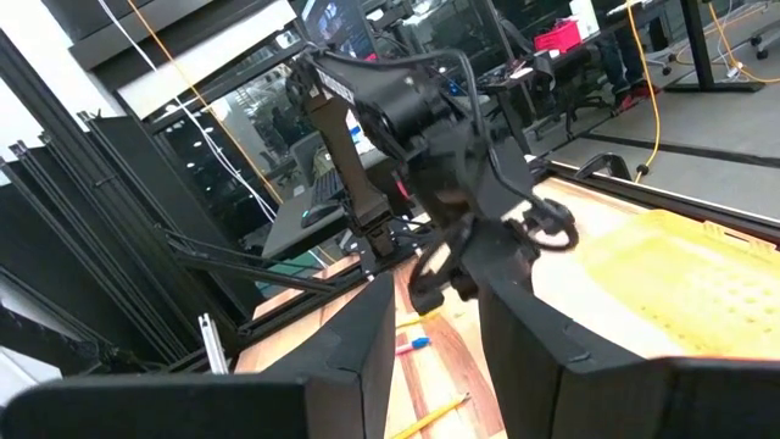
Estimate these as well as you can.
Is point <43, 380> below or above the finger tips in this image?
Below
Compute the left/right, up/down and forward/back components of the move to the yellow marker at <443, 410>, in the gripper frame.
Right by 3.7 cm, down by 28.3 cm and forward by 22.4 cm
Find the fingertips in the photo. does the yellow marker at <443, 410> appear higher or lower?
Lower
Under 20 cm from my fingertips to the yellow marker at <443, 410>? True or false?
False
